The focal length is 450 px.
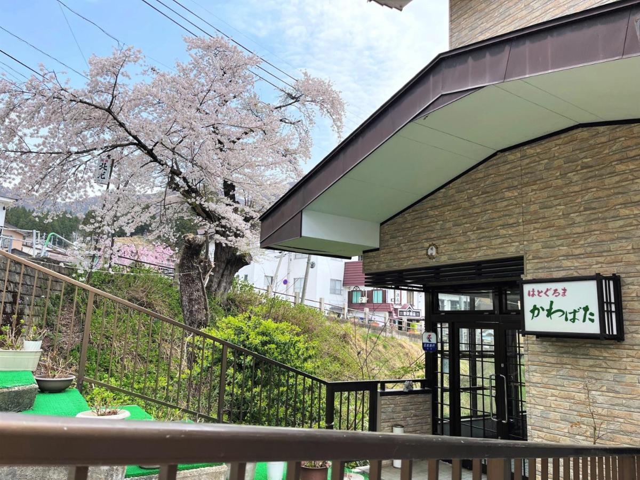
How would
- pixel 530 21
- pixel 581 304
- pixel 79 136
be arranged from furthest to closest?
pixel 79 136 > pixel 530 21 > pixel 581 304

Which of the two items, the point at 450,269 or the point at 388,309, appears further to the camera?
the point at 388,309

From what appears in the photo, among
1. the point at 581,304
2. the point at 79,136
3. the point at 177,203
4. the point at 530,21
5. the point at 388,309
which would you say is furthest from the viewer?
the point at 388,309

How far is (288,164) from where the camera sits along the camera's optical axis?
36.9ft

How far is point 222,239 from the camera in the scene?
9727mm

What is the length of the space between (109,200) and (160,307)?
8.85 ft

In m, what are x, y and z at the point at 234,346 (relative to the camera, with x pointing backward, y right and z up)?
(-4.87, -0.94, -1.17)

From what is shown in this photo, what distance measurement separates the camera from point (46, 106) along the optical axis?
8.42m

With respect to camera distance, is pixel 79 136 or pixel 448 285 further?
pixel 79 136

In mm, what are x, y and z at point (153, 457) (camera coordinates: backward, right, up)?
(-660, -247, -323)

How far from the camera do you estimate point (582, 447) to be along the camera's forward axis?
2.08 m

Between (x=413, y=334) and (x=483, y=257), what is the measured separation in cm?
1254

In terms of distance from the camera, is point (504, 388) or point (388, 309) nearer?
point (504, 388)

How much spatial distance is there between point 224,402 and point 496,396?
11.2 feet

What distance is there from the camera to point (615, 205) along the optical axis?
12.8 ft

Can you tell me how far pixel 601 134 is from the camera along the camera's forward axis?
4.09 metres

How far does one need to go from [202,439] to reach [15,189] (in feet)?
34.4

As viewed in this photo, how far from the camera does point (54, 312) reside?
8.61m

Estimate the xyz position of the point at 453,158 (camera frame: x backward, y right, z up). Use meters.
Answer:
(-4.87, 1.46, 0.89)

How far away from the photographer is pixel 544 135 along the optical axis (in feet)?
14.7

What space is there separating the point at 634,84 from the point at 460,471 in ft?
10.7

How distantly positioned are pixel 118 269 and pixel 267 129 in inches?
192

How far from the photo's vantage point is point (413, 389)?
654cm
